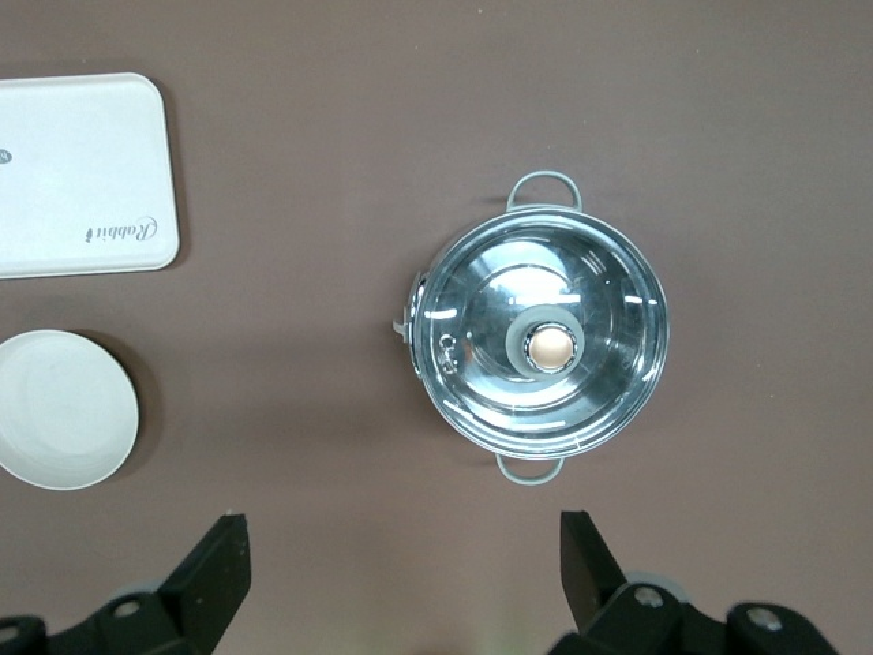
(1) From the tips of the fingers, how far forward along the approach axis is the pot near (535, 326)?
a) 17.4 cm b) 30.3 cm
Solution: b
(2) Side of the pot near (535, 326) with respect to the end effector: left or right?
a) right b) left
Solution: a
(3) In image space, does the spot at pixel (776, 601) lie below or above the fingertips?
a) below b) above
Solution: a
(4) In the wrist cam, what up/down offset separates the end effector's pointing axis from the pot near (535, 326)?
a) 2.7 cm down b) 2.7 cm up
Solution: b
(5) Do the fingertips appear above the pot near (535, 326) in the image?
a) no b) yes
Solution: a
